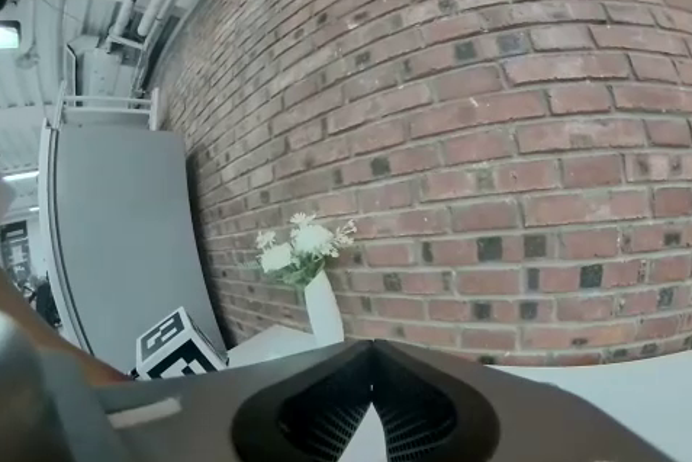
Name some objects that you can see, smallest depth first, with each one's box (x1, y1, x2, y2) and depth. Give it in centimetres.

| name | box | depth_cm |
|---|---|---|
| white flower bouquet | [255, 214, 357, 288] | 38.9 |
| white vase | [305, 270, 344, 346] | 48.4 |

